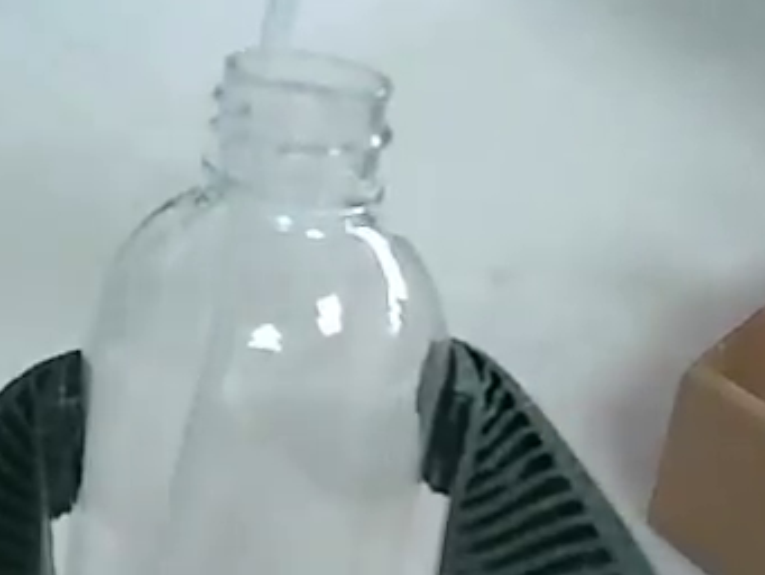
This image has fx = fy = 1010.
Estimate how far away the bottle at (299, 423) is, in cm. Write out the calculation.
Real size ≈ 4.4 cm
Edge pixels: (89, 403), (422, 435)
Apparent size = √((422 − 89)² + (435 − 403)²) = 335 px
Depth = focal length × real size ÷ apparent size = 1010 × 4.4 ÷ 335 = 13.3 cm
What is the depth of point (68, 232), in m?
0.355
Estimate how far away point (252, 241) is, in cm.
13.2
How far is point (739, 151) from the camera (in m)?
0.369
